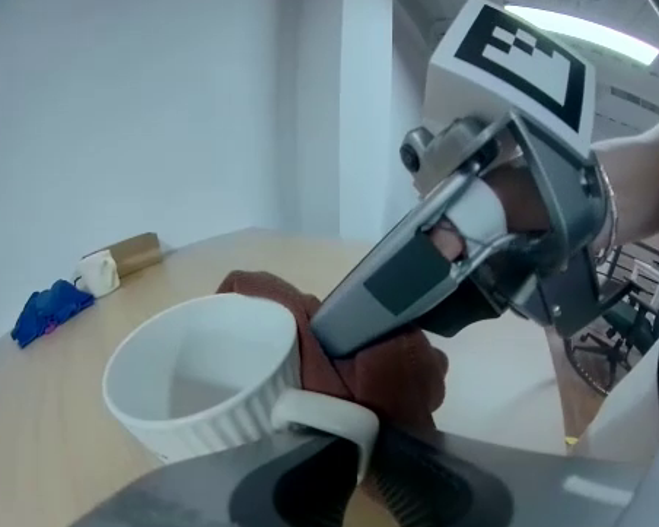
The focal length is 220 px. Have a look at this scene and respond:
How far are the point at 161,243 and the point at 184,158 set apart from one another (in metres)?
0.30

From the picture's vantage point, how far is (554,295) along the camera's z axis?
0.07 metres

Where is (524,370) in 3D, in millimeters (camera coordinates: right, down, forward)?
(201, 102, 157)

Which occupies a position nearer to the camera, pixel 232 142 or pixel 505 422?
pixel 505 422

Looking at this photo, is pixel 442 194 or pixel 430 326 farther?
pixel 430 326

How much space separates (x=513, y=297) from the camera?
3.08 inches

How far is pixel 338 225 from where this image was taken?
1.02 m

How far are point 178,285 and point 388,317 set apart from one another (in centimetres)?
43.8

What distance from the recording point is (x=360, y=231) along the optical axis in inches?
43.99

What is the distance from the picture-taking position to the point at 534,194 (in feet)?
0.18

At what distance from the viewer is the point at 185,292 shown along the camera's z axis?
355 millimetres

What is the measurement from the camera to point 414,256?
0.238 feet

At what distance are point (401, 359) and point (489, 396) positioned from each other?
135 mm

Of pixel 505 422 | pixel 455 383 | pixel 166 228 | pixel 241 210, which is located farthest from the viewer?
pixel 241 210

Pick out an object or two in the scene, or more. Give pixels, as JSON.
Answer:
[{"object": "walls", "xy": [147, 105]}]

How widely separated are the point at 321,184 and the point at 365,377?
1005 millimetres

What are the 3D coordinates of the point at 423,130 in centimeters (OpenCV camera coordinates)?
(4.7, -7.2, 10.5)

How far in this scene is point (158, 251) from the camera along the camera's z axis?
579 mm
